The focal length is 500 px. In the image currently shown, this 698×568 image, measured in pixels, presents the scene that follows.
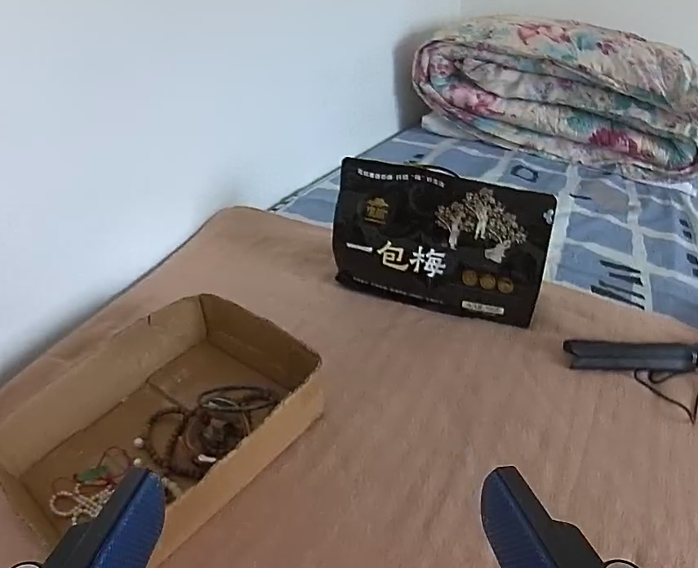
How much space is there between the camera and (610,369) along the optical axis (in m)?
0.467

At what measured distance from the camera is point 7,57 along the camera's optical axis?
0.377 m

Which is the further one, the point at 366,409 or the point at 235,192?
the point at 235,192

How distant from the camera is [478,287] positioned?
0.521 m

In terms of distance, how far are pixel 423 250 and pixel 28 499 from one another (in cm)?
44.7

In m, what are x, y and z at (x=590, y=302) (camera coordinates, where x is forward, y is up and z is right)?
(0.562, -0.017, 0.294)

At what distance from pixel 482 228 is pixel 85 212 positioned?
0.442m

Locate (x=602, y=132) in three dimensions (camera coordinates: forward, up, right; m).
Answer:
(0.989, 0.348, 0.563)

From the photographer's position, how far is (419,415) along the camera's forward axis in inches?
16.70

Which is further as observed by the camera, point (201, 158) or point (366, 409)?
point (201, 158)

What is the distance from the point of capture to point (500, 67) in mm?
1024

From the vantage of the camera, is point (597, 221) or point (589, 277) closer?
point (589, 277)

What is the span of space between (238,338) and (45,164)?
11.26 inches

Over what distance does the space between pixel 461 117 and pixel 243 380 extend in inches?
35.17

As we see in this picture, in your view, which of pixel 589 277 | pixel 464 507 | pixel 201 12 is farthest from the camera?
pixel 589 277

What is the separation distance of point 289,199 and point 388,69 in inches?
18.82

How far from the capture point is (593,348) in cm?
47.4

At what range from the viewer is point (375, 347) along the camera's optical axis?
1.650 ft

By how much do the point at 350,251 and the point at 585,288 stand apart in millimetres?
322

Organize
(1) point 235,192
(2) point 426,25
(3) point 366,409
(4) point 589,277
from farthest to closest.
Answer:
(2) point 426,25 > (1) point 235,192 > (4) point 589,277 > (3) point 366,409

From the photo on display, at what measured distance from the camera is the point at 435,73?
3.558 ft

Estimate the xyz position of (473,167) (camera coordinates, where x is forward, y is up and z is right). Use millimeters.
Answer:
(978, 236, 250)

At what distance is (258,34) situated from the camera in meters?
0.699
